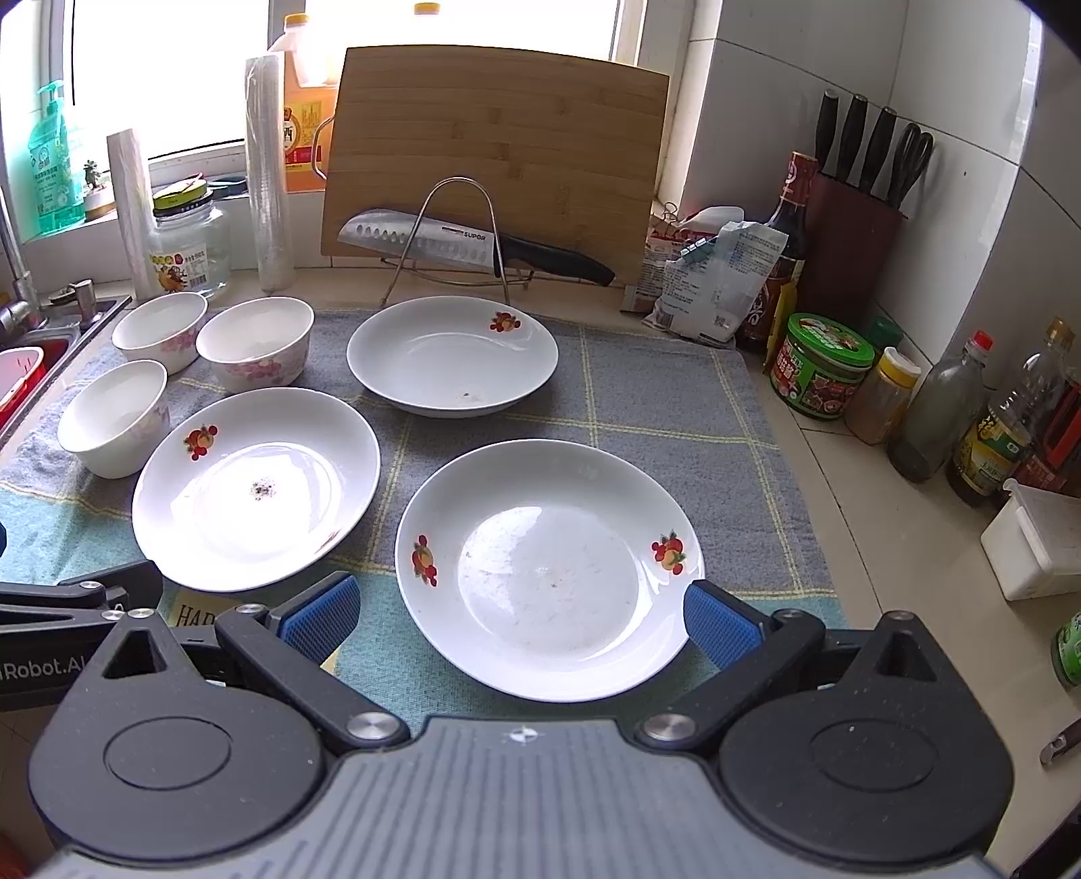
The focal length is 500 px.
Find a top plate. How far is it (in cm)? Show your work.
Position in the image: (437, 355)
Edge pixels: (347, 356), (557, 356)
Size in the image = 557 - 347 = 210 px
True size ~ 18.2 cm
Depth = focal length * true size / size in the image = 500 * 18.2 / 210 = 43.3 cm
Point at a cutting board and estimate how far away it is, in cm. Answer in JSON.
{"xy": [561, 135], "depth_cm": 44.6}
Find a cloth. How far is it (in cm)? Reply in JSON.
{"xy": [673, 407], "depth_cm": 45.1}
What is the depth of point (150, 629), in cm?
6.8
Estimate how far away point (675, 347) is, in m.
0.523
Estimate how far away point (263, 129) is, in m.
0.408
